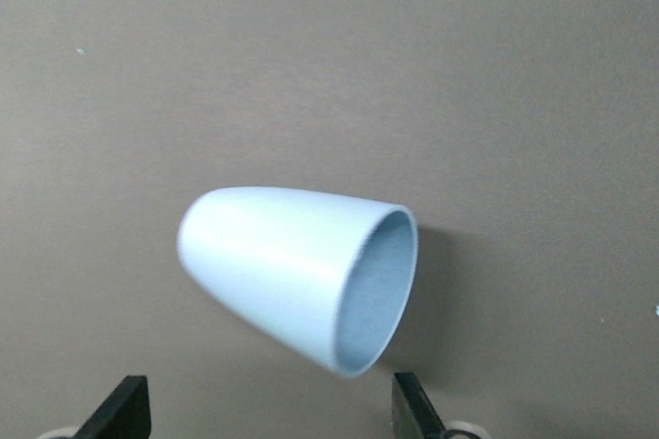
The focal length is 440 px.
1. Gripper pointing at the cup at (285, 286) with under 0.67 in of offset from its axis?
no
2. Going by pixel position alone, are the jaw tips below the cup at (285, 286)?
Yes.
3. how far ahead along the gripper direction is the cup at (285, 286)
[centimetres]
Something like 1.6 cm.
